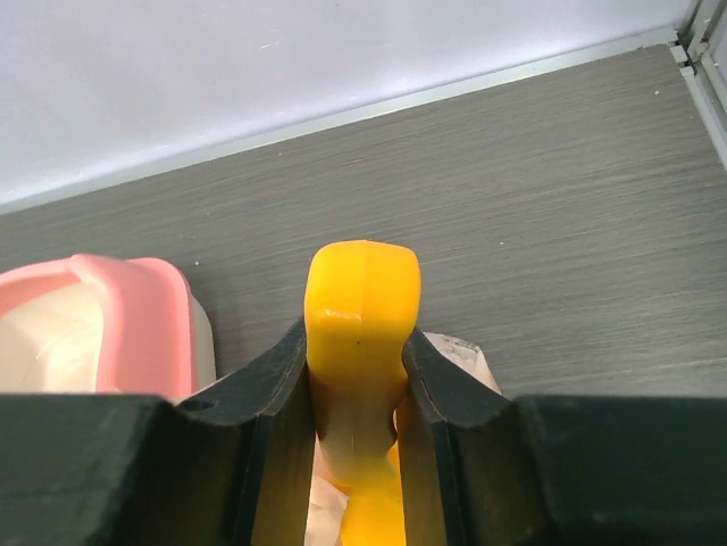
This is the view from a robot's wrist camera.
Of the spot at (x=260, y=163) and the spot at (x=111, y=367), which is a longer way from the camera?
spot at (x=260, y=163)
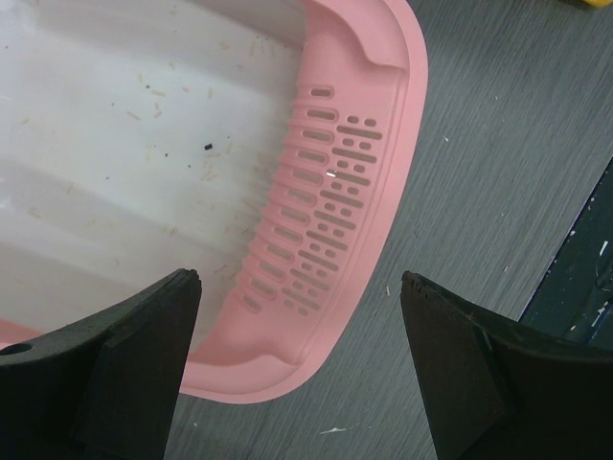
Of the spot at (x=511, y=344) and the spot at (x=202, y=26), which is a longer way from the camera?
spot at (x=202, y=26)
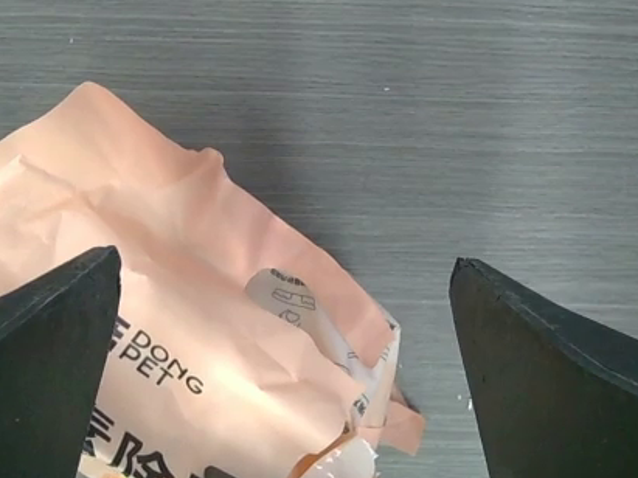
Of the spot at (x=618, y=390) and the spot at (x=449, y=371), which is a longer way from the camera?
spot at (x=449, y=371)
